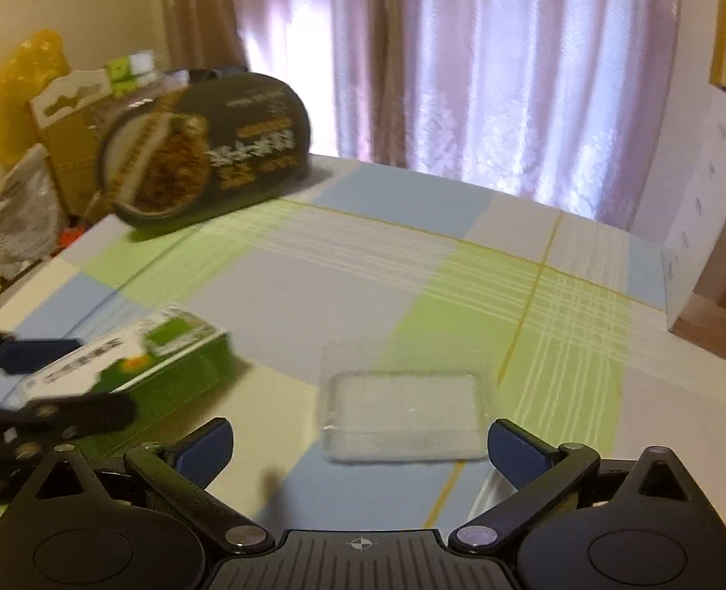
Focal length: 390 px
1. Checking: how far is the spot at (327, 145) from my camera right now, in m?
1.320
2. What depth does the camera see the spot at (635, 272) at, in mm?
282
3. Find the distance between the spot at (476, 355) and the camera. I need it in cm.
22.4
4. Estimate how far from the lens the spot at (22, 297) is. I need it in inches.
11.2
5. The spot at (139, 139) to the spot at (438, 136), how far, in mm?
1067
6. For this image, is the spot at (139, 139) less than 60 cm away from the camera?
yes
